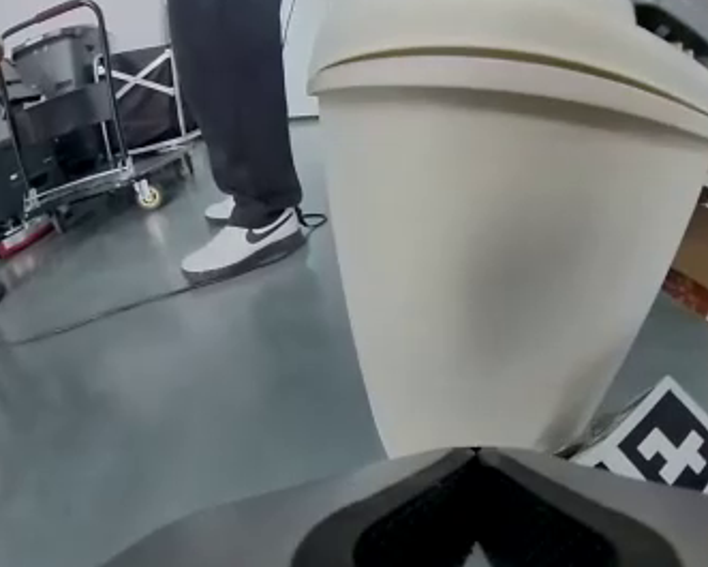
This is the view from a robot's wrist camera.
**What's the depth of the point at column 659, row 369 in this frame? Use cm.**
Approximately 35.3 centimetres.

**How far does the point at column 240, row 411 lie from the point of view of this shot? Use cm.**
Close to 43.0 centimetres.

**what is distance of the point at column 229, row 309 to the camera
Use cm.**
It's roughly 63.7 centimetres from the lens.

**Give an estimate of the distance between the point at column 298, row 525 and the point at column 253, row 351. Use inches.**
About 19.2 inches apart.

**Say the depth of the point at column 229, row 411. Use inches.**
Roughly 17.1 inches from the viewpoint.

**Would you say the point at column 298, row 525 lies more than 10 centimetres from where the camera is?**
No.

